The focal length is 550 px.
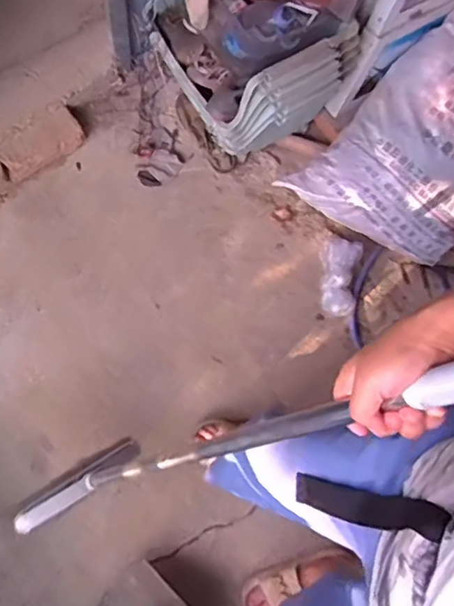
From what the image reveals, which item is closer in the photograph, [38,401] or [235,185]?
[38,401]

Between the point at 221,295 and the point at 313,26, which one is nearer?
the point at 313,26

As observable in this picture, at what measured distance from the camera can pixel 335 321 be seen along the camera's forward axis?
4.661 ft

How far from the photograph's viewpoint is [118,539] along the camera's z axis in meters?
1.21

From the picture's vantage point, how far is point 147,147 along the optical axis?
4.951 feet

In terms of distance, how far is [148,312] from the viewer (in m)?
1.38

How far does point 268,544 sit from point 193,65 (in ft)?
3.56

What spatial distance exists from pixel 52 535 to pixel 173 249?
28.39 inches

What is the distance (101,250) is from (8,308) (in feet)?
0.91

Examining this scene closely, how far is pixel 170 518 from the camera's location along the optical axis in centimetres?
123.8

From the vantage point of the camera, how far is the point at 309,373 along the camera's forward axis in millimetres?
1395

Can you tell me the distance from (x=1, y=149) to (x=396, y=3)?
1.02 metres

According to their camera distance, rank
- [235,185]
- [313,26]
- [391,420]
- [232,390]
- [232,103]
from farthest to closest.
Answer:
[235,185], [232,390], [232,103], [313,26], [391,420]

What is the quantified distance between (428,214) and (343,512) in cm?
86.0

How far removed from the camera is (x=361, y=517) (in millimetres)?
585

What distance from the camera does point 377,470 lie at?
2.021 feet

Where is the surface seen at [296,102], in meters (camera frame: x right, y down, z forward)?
(0.150, -0.445, 1.200)

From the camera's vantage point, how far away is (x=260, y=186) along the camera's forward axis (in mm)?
1526

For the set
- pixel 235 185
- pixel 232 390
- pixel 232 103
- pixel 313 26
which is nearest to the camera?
pixel 313 26

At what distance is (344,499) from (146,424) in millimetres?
714

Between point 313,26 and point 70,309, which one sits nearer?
point 313,26

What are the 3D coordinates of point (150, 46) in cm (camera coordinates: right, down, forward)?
(-19.7, -66.9, 135.7)

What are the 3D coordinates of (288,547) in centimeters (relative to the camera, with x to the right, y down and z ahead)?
(11.9, 50.2, 123.9)
